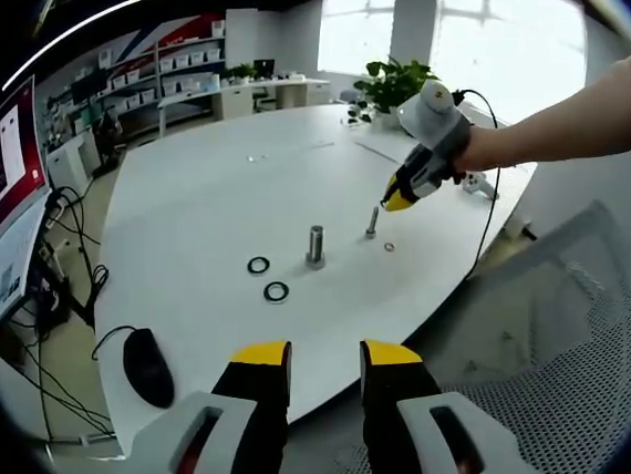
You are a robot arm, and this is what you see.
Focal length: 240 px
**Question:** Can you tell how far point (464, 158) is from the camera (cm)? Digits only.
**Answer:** 23.2

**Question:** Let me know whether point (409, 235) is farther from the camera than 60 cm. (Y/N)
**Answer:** N

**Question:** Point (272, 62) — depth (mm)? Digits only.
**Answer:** 3174

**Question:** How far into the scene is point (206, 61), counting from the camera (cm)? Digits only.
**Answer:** 376.6

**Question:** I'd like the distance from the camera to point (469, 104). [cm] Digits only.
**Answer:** 190.3

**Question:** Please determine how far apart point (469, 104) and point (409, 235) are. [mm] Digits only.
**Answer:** 2611

